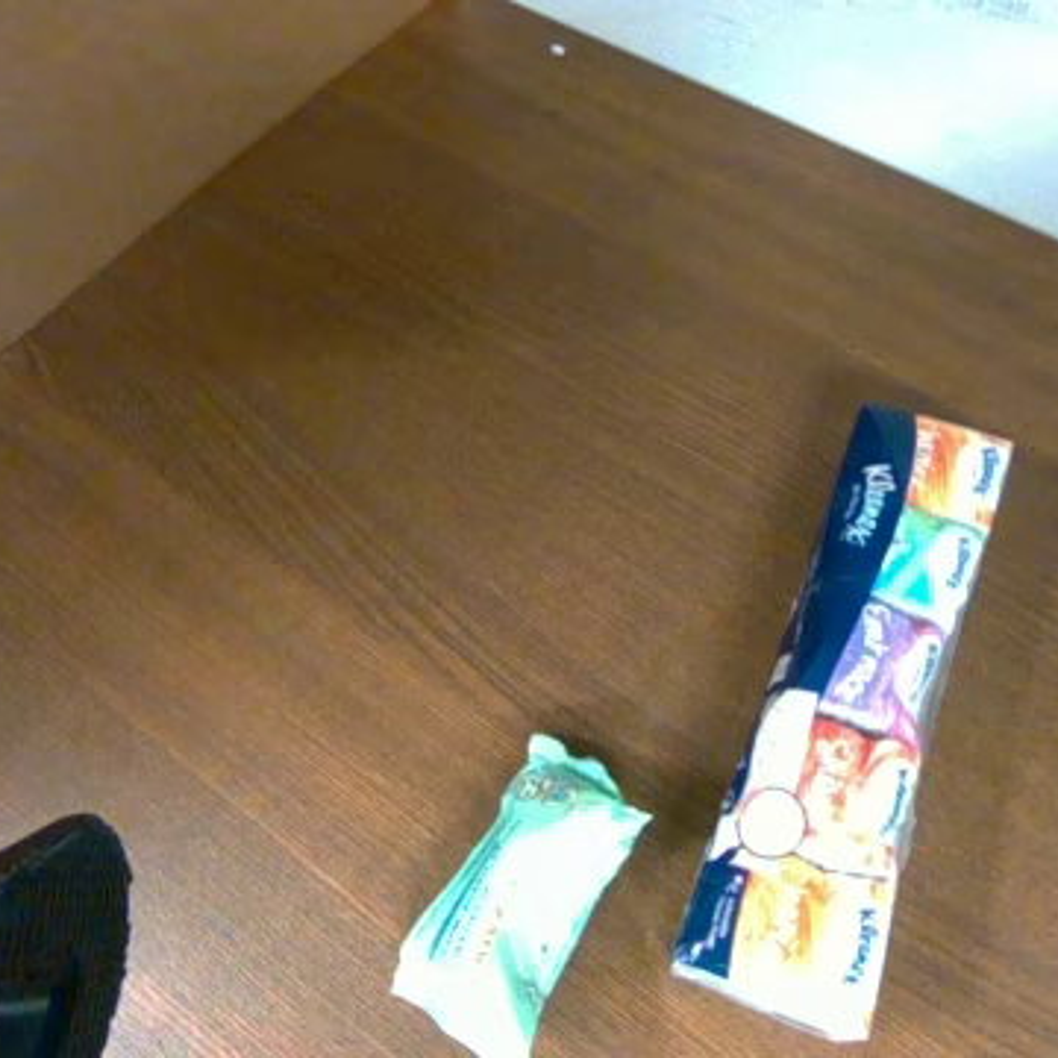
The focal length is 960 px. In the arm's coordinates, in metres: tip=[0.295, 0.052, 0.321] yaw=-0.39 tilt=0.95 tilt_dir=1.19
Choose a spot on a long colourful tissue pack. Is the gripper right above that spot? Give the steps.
Long colourful tissue pack: pixel (786, 930)
Going straight down, the gripper lands at: (663, 1004)
Offset right in the picture ~ 0.046 m
Offset up in the picture ~ 0.023 m
Picture right, in the arm's axes = (cos(yaw), sin(yaw)) = (cos(-0.39), sin(-0.39)) = (0.925, -0.380)
Picture up, in the arm's axes = (-sin(yaw), cos(yaw)) = (0.380, 0.925)
Move = offset right * picture right + offset up * picture up = 0.046 * (0.925, -0.380) + 0.023 * (0.380, 0.925) = (0.051, 0.004) m
Goal = tip + move = (0.295, 0.052) + (0.051, 0.004) = (0.346, 0.056) m
Length of the move = sqrt(0.051**2 + 0.004**2) = 0.051 m
Lined up (within 0.02 m)? 0.051 >= 0.02, so no
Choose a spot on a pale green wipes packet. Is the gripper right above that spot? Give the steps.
Pale green wipes packet: pixel (492, 938)
Going straight down, the gripper lands at: (663, 1004)
Offset right in the picture ~ -0.067 m
Offset up in the picture ~ 0.020 m
Picture right, in the arm's axes = (cos(yaw), sin(yaw)) = (cos(-0.39), sin(-0.39)) = (0.925, -0.380)
Picture up, in the arm's axes = (-sin(yaw), cos(yaw)) = (0.380, 0.925)
Move = offset right * picture right + offset up * picture up = -0.067 * (0.925, -0.380) + 0.020 * (0.380, 0.925) = (-0.054, 0.044) m
Goal = tip + move = (0.295, 0.052) + (-0.054, 0.044) = (0.241, 0.096) m
Length of the move = sqrt((-0.054)**2 + 0.044**2) = 0.070 m
Lined up (within 0.02 m)? 0.070 >= 0.02, so no
